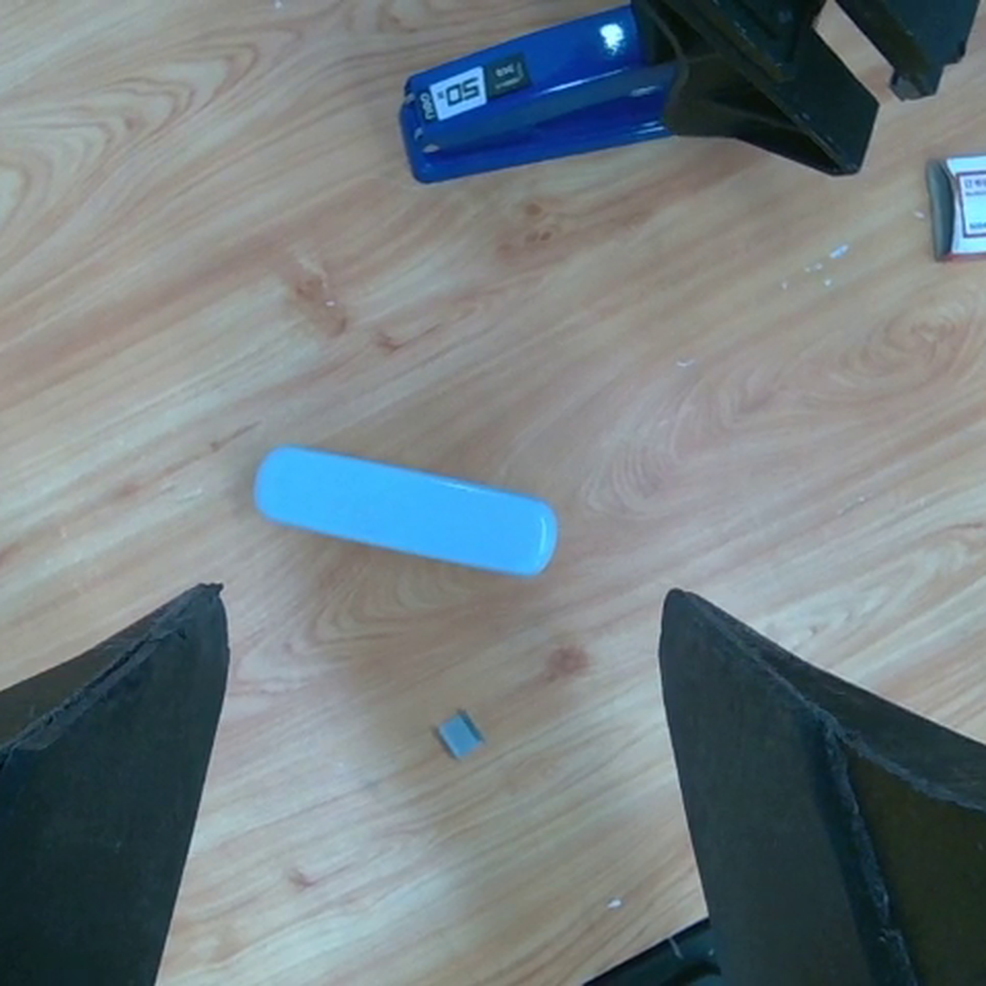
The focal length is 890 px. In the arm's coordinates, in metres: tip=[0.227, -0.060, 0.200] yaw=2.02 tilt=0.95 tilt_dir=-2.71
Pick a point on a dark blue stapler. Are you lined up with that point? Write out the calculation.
Dark blue stapler: pixel (654, 70)
Going straight down, the gripper lands at: (425, 577)
Gap right in the image ≈ 0.073 m
Gap up in the image ≈ 0.175 m
Image right, in the arm's axes = (cos(yaw), sin(yaw)) = (cos(2.02), sin(2.02)) = (-0.434, 0.901)
Image up, in the arm's axes = (-sin(yaw), cos(yaw)) = (-0.901, -0.434)
Move = gap right · image right + gap up · image up = 0.073 · (-0.434, 0.901) + 0.175 · (-0.901, -0.434) = (-0.189, -0.010) m
New position = tip + move = (0.227, -0.060) + (-0.189, -0.010) = (0.038, -0.070) m
Distance to move = √((-0.189)² + (-0.010)²) = 0.189 m
Lined up (within 0.02 m)? 0.189 ≥ 0.02, so no
